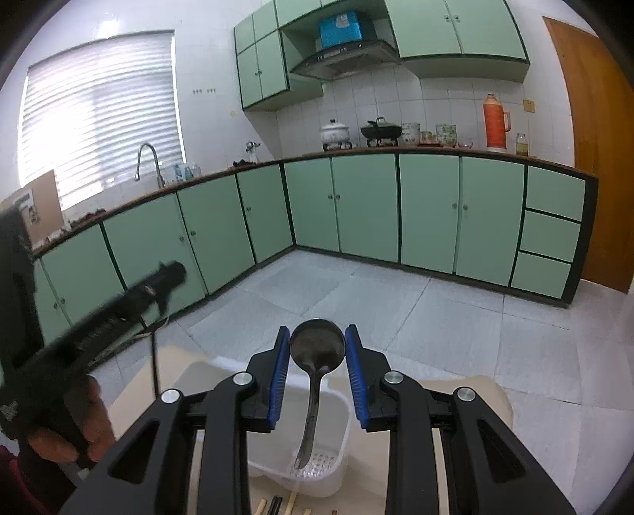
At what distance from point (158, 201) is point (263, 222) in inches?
32.25

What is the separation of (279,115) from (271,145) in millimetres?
366

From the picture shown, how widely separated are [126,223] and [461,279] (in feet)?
6.347

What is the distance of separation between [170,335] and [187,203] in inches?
30.63

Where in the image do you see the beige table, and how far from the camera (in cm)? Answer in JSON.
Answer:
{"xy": [494, 397], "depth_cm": 21.8}

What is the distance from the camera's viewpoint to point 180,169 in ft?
5.259

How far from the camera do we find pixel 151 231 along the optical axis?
43.85 inches

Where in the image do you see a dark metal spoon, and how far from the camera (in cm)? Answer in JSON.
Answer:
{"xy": [317, 349], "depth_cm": 11.4}

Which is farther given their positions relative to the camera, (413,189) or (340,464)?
(413,189)

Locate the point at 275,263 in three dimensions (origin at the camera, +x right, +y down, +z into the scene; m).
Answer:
(-0.323, -0.047, 1.891)

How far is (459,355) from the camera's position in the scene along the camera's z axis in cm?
84.5

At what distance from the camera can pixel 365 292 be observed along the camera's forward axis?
1.381 meters

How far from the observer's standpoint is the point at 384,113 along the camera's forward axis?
5.195 ft

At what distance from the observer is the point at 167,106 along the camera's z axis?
53.08 inches

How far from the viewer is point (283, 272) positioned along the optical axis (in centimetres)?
174.8

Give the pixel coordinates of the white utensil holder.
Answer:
(337, 460)

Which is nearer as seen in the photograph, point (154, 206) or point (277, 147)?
point (154, 206)

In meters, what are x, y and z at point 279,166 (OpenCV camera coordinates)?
(-0.294, -0.808, 1.767)

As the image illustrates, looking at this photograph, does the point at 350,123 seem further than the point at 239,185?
Yes

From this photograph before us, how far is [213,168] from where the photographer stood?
1843 mm
